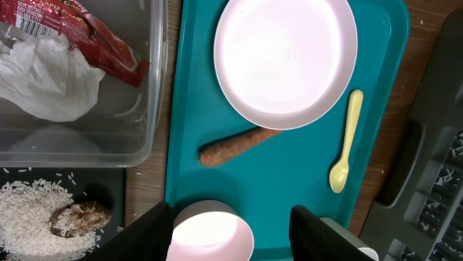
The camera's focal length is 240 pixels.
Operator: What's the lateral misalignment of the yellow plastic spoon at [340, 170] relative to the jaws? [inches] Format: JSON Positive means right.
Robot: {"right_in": 6.6}
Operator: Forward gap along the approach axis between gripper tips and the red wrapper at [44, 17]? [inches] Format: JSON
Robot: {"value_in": 6.9}
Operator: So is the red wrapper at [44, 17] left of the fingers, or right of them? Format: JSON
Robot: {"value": "left"}
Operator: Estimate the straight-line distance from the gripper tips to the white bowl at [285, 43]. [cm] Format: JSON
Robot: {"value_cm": 25.5}
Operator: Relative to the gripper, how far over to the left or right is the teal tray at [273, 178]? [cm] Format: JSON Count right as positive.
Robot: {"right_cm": 6.2}
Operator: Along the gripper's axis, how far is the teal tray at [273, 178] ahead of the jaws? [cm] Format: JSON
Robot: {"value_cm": 21.3}
